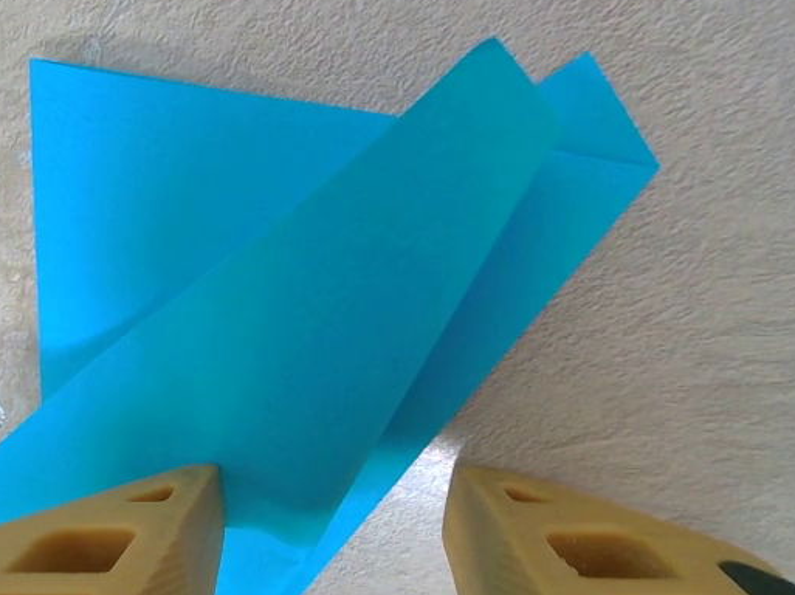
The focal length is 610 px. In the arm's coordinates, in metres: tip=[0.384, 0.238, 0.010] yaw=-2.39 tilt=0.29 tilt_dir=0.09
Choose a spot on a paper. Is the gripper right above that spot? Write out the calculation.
Paper: at (285, 282)
Going straight down, the gripper lands at: (343, 490)
Gap right in the picture ~ -0.007 m
Gap up in the picture ~ 0.035 m
Picture right, in the arm's axes = (cos(yaw), sin(yaw)) = (cos(-2.39), sin(-2.39)) = (-0.731, -0.683)
Picture up, in the arm's axes = (-sin(yaw), cos(yaw)) = (0.683, -0.731)
Move = gap right * picture right + gap up * picture up = -0.007 * (-0.731, -0.683) + 0.035 * (0.683, -0.731) = (0.029, -0.021) m
Goal = tip + move = (0.384, 0.238) + (0.029, -0.021) = (0.413, 0.217) m
Length of the move = sqrt(0.029**2 + (-0.021)**2) = 0.036 m
Lined up (within 0.02 m)? 0.036 >= 0.02, so no
